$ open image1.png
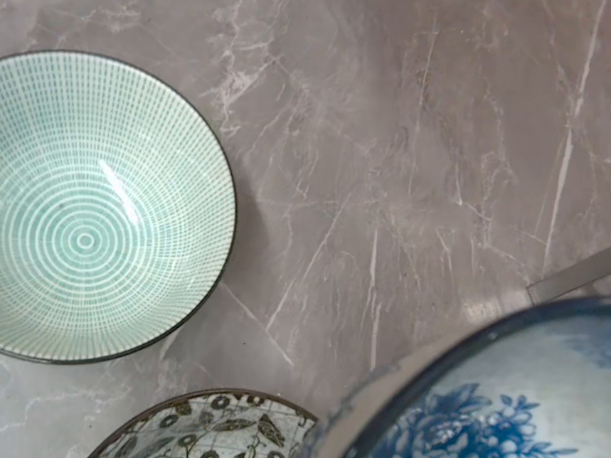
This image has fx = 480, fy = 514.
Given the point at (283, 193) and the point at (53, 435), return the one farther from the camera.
the point at (283, 193)
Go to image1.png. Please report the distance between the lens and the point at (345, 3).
13.6 inches
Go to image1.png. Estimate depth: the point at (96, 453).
5.3 inches
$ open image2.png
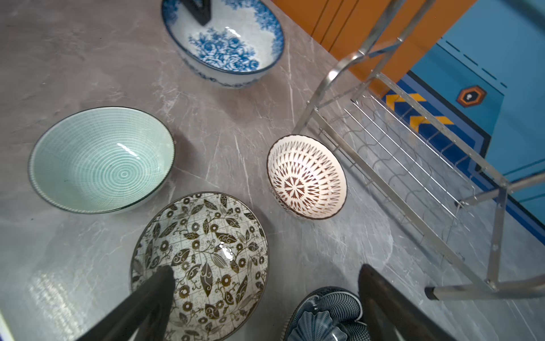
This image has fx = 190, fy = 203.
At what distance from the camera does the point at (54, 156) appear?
7.1 inches
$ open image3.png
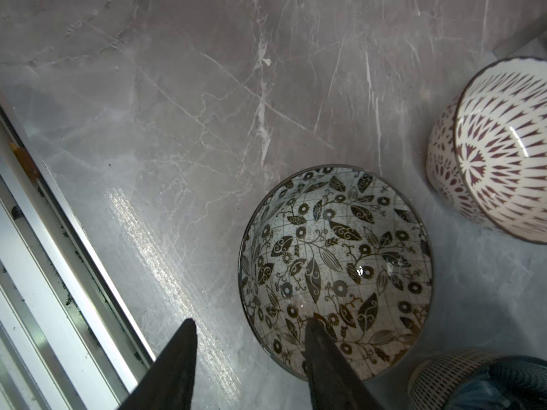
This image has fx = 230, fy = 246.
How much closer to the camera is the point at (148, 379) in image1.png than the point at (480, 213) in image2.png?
8.7 inches
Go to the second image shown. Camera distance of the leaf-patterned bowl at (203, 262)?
8.4 inches
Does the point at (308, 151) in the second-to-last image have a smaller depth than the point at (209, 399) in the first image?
no
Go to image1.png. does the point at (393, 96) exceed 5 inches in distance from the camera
yes
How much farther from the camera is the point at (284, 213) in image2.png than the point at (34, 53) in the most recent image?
4.4 inches
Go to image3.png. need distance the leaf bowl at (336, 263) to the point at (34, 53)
11.6 inches
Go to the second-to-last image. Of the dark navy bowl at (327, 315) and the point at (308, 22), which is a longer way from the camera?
the point at (308, 22)
